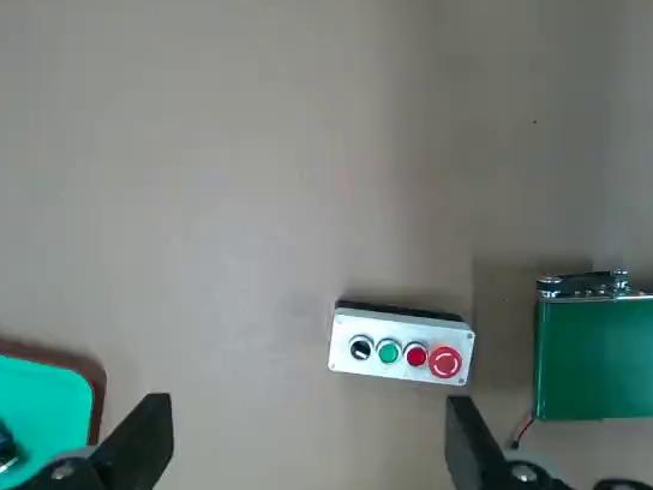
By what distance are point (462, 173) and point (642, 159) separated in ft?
0.76

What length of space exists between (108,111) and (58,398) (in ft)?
1.30

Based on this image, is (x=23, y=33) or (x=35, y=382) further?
(x=35, y=382)

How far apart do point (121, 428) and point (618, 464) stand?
75.3 cm

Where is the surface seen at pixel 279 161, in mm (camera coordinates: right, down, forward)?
(-60, -106, 595)

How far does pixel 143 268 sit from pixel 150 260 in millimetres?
15

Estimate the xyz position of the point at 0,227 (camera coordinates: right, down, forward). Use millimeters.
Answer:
(-430, -23, 619)

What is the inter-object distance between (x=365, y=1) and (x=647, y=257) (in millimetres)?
489

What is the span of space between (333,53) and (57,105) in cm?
35.4

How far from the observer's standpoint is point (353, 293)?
0.62m

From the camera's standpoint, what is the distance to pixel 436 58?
0.57m

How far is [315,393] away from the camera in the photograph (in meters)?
0.64

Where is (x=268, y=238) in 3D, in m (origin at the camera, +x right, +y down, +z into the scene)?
(-0.076, -0.008, 0.611)

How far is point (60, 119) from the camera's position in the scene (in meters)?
0.60

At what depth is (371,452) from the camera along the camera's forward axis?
0.65 meters

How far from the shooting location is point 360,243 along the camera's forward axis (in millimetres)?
608

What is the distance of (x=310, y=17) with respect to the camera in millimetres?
568

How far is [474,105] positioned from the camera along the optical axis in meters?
0.58

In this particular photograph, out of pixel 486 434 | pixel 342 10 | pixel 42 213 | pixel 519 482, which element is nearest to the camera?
pixel 519 482

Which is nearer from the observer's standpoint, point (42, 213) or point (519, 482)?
point (519, 482)

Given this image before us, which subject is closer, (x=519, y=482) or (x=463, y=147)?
(x=519, y=482)

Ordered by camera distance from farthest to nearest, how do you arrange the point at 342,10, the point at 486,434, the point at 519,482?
the point at 342,10, the point at 486,434, the point at 519,482

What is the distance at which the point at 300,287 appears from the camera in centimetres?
61.9
